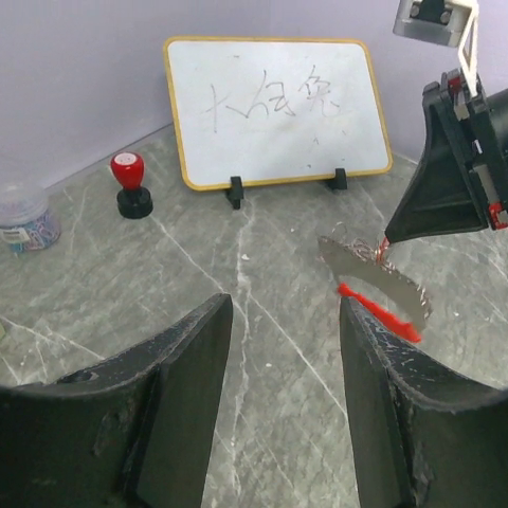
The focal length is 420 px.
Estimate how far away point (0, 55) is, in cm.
43.0
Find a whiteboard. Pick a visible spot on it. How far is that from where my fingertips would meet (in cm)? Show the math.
Where the fingertips would meet: pixel (305, 309), depth: about 14.9 cm
Whiteboard: pixel (271, 110), depth: about 56.7 cm
Ahead = object depth - fingertip depth = 56.7 - 14.9 = 41.8 cm
Right of the fingertips: about -4.3 cm
Down from the fingertips: about -21.9 cm
Distance = sqrt(ahead^2 + right^2 + down^2) = sqrt(41.8^2 + (-4.3)^2 + (-21.9)^2) = 47.4 cm
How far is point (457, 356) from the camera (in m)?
0.432
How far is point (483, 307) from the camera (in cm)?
48.3
